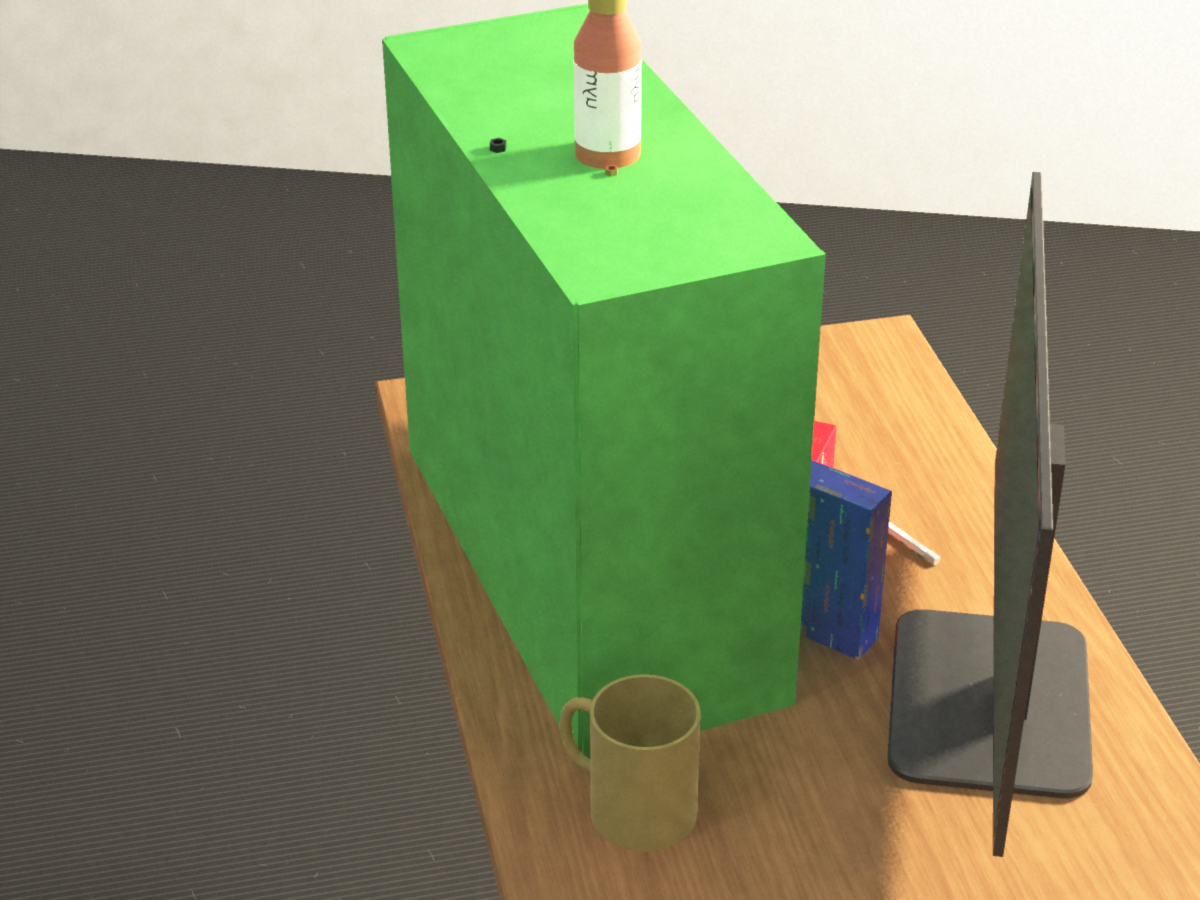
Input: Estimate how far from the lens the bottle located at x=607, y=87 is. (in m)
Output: 1.67
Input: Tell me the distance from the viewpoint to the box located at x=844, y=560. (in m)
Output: 1.86
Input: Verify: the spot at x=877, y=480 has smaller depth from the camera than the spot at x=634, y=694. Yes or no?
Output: no
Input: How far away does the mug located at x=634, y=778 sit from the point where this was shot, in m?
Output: 1.68
